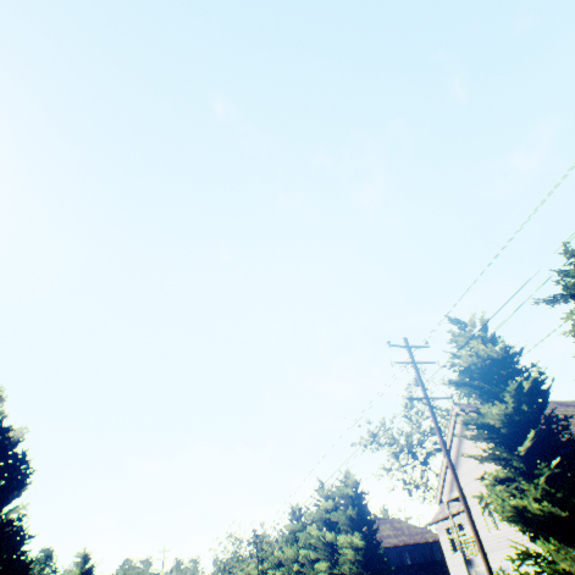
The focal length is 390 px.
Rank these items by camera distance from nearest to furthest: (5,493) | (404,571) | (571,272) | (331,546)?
1. (571,272)
2. (5,493)
3. (331,546)
4. (404,571)

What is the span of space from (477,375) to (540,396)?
218 centimetres

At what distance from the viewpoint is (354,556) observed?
25201 mm

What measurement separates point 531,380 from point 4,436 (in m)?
24.3

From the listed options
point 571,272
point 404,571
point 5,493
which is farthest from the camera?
point 404,571

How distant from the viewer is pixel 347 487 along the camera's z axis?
92.5ft

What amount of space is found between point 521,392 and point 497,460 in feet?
9.14

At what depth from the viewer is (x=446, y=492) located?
81.7 ft

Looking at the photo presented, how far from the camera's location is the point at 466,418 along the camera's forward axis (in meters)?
15.2

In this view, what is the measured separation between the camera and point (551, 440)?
13.2 meters

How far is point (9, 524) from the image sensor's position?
17.7m

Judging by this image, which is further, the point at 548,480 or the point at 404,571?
the point at 404,571

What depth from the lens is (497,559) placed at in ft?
67.1

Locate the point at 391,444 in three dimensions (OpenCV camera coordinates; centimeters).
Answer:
(1344, 2057, 4914)

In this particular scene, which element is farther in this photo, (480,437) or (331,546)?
(331,546)

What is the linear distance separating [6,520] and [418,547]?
2236 inches

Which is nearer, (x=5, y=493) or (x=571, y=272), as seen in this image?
(x=571, y=272)

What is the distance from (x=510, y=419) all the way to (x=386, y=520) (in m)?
58.5

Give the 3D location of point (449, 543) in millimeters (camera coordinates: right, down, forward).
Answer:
(13672, 21685, 31479)

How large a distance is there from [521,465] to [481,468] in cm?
1004

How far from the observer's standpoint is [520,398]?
14.0m

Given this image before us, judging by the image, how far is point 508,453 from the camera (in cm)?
1336

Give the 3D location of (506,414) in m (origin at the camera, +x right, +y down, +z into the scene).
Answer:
(7.77, 4.58, 13.57)
